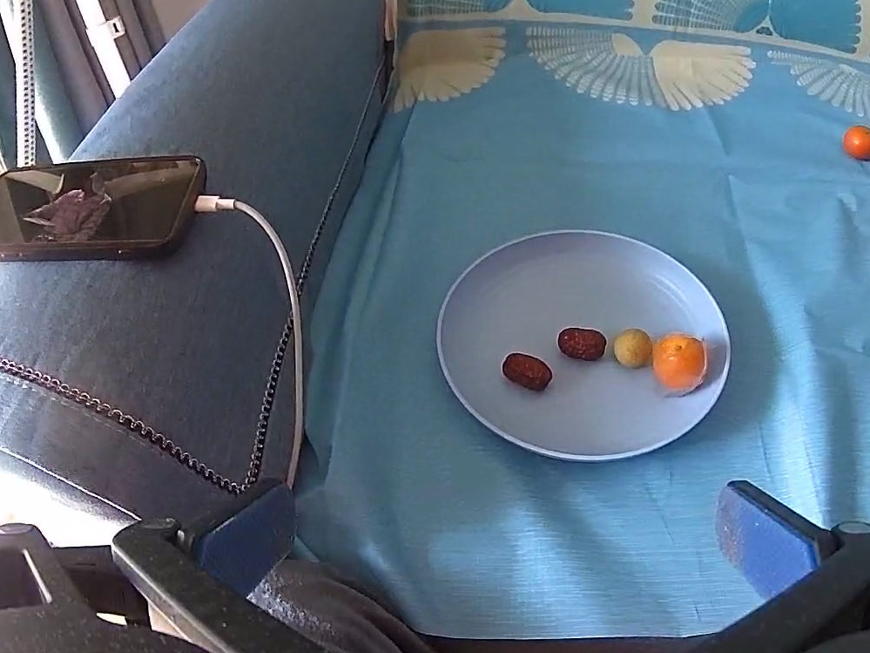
Turn the image upside down: which of the phone or the orange at pixel (x=681, y=357) would now appear lower?
the phone

Cropping slivers off the image's lower edge, which object is lost sooner, the phone or the pale round fruit at pixel (x=632, y=346)?
the pale round fruit

After turning the printed photo 360 degrees, which side of the phone is the orange at pixel (x=681, y=357) on, left or right?
right

Splitting the picture with one vertical line so the phone and the orange at pixel (x=681, y=357) land on different sides, which side gets the orange at pixel (x=681, y=357): left or right?
right

Which would need a smaller patch of clear table to be put down, the orange at pixel (x=681, y=357) or the white plate at pixel (x=536, y=287)?
the orange

